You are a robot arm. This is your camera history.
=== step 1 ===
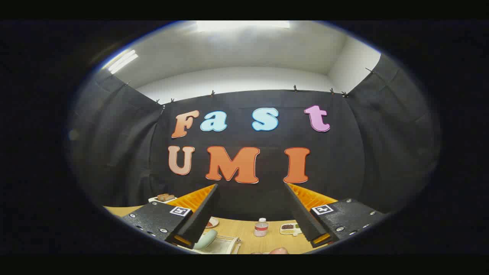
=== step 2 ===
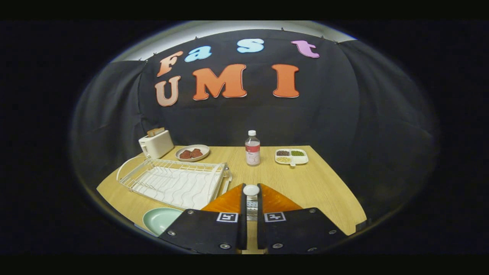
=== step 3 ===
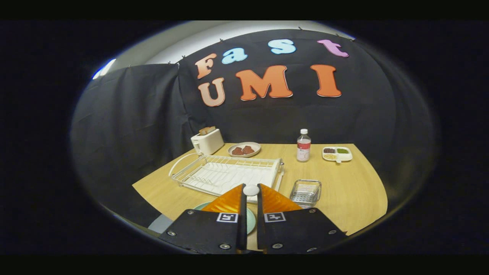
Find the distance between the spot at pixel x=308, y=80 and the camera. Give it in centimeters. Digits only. 61.0
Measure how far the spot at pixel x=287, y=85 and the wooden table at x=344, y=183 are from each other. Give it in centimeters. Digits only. 69.3
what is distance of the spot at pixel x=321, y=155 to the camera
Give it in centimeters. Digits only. 55.0
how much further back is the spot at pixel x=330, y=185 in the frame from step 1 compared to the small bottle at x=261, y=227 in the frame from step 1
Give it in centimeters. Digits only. 18.2
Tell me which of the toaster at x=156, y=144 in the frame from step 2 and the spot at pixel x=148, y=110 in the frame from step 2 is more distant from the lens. spot at pixel x=148, y=110 in the frame from step 2
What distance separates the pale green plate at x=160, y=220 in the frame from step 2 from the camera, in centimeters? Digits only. 21.6
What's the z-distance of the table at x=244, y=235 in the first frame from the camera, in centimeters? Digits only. 51.1
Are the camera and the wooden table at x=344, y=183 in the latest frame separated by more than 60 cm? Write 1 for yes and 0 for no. 0
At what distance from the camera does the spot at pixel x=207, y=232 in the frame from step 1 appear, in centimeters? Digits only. 50.3
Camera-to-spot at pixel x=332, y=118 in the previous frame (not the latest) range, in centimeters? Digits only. 69.0
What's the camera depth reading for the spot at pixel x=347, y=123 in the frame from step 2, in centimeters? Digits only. 68.0
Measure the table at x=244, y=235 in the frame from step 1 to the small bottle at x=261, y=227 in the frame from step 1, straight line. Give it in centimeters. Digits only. 13.5
